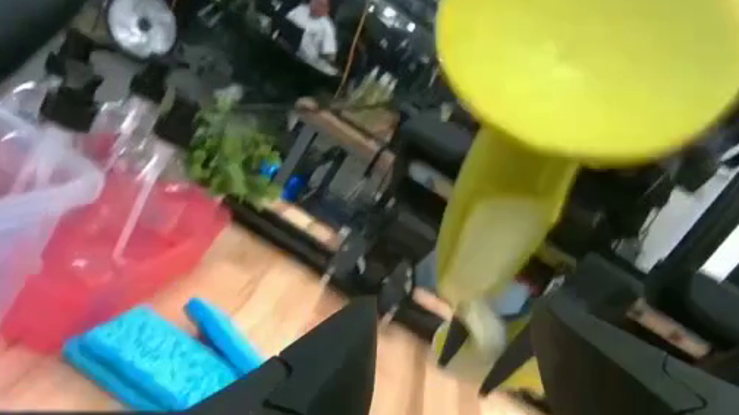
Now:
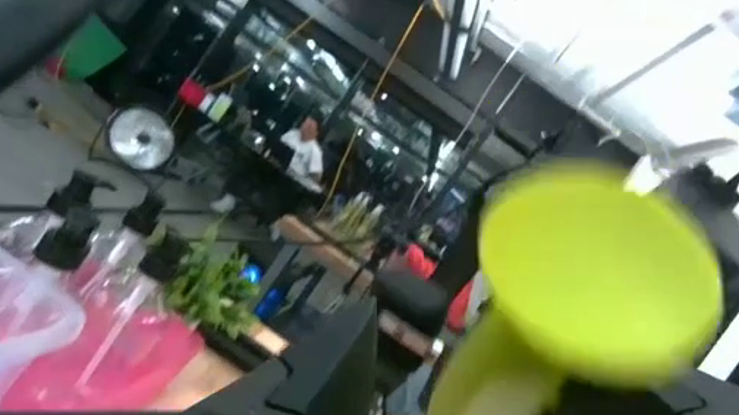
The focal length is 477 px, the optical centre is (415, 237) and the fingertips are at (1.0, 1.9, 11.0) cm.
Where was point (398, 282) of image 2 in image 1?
[428, 123]
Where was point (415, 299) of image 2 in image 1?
[448, 139]
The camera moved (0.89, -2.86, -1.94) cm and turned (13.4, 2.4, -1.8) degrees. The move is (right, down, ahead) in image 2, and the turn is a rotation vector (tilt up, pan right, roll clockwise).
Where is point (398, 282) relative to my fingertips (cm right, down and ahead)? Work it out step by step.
Same point in image 1: (428, 123)
Lens distortion: small
Without the rotation = (428, 123) rotated by (-13.4, -2.4, 1.8) degrees = (410, 237)
Parallax in y = 237 - 282 = -45 px
Pixels from centre = 237 - 237 = 0 px
Depth = (focal length * move down - pixels from centre * move ahead) / parallax = (477 * (-2.86) - 0 * (-1.94)) / (-45) = (-1364.22 - 0) / (-45) = -1364.22 / (-45) = 30.3 cm
Right of the camera = (x - centre x) * depth / focal length = (398 - 415) * 30.3 / 477 = -1.1 cm
Down from the camera = (y - centre y) * depth / focal length = (282 - 237) * 30.3 / 477 = 2.9 cm
Offset = (right, down, depth) - fingertips = (-1.1, 2.9, 30.3) - (1.0, 1.9, 11.0) = (-2.1, 1.0, 19.3) cm
Between the fingers? no
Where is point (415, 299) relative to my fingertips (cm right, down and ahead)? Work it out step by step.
Same point in image 1: (448, 139)
Lens distortion: small
Without the rotation = (448, 139) rotated by (-13.4, -2.4, 1.8) degrees = (429, 253)
Parallax in y = 253 - 299 = -46 px
Pixels from centre = 253 - 237 = 16 px
Depth = (focal length * move down - pixels from centre * move ahead) / parallax = (477 * (-2.86) - 16 * (-1.94)) / (-46) = (-1364.22 - (-31.04)) / (-46) = -1333.18 / (-46) = 29.0 cm
Right of the camera = (x - centre x) * depth / focal length = (415 - 415) * 29.0 / 477 = 0.0 cm
Down from the camera = (y - centre y) * depth / focal length = (299 - 237) * 29.0 / 477 = 3.8 cm
Offset = (right, down, depth) - fingertips = (0.0, 3.8, 29.0) - (1.0, 1.9, 11.0) = (-1.0, 1.9, 18.0) cm
Between the fingers? no
